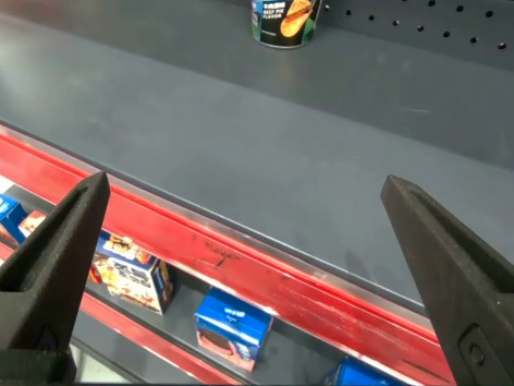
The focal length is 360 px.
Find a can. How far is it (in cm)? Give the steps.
Position in the image: (283, 17)
Opposite edges: (252, 23), (315, 23)
Size in the image = 315 - 252 = 63 px
Real size ~ 7.0 cm
Distance from the camera = focal length * real size / size in the image = 360 * 7.0 / 63 = 40.0 cm
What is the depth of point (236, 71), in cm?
37.0
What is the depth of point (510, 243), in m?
0.26
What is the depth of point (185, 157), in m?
0.30
